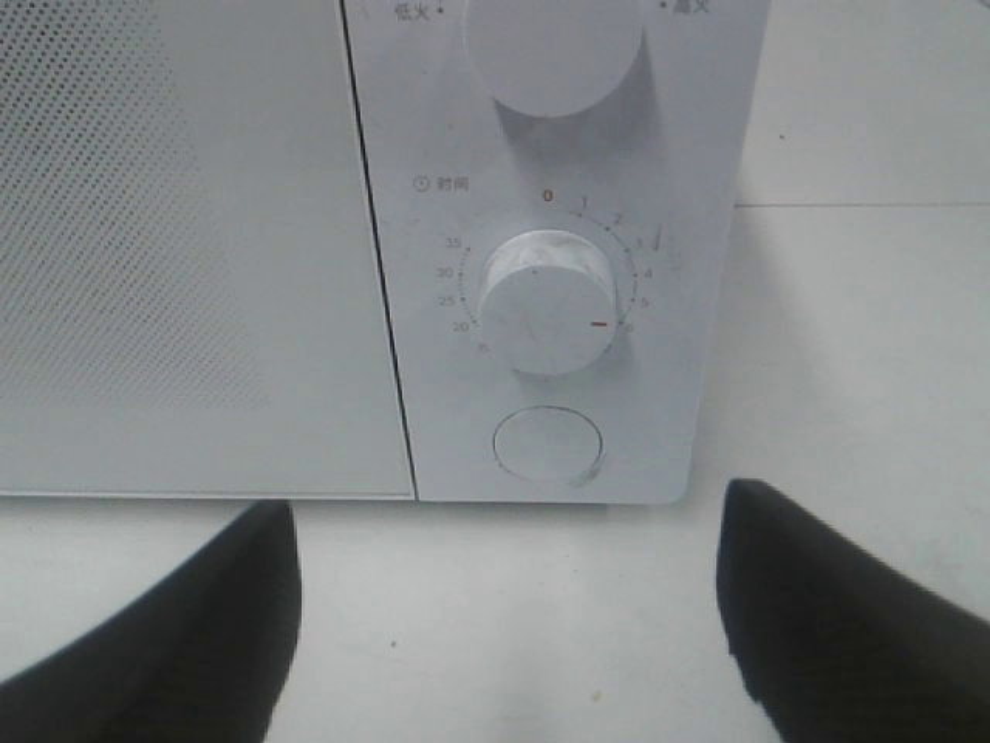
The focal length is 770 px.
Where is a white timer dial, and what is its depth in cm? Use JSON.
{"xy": [542, 302], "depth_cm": 19.8}
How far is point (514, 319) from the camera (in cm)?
20.2
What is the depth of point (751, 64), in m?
0.176
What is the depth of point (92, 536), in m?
0.274
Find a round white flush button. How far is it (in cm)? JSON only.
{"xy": [545, 443], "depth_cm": 25.1}
